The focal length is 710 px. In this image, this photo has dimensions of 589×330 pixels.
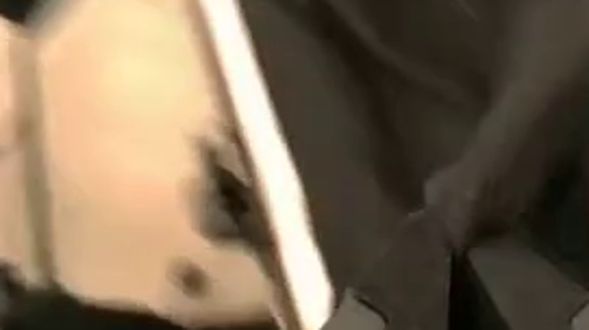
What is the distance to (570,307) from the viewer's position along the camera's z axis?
2.80 inches

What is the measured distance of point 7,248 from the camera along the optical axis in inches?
98.61

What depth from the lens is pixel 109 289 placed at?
2.059 meters

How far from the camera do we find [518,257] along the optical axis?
0.278 ft

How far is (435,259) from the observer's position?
0.279ft
